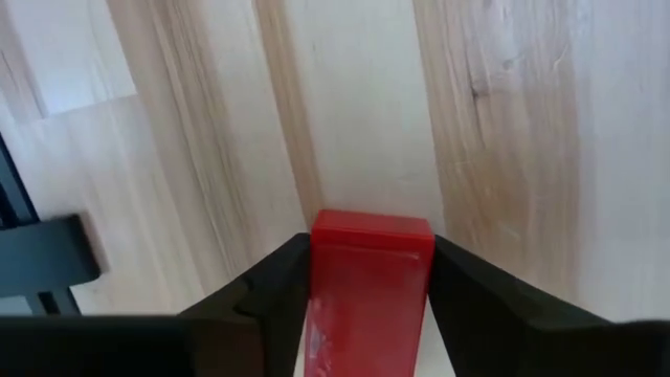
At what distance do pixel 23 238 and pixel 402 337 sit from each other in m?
0.121

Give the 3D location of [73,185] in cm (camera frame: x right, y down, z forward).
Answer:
(-8.2, -0.2, 10.5)

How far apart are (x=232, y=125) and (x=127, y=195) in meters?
0.042

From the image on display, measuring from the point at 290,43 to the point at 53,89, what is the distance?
2.80 inches

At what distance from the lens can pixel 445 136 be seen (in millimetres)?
90

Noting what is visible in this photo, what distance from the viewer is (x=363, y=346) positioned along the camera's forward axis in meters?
0.097

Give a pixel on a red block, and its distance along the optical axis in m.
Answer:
(373,251), 0.089 m

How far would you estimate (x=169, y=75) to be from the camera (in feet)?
0.305

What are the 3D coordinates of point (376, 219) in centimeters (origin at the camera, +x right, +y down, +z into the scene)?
(1.1, 0.8, 9.5)

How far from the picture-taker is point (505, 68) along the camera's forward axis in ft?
0.276

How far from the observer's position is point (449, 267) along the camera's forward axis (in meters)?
0.085

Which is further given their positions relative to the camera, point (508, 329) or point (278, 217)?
point (278, 217)

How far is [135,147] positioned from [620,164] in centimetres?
13.4

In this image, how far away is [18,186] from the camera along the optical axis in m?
0.106

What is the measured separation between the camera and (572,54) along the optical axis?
8.2cm

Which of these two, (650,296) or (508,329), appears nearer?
(508,329)

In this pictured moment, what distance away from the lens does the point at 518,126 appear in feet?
0.287
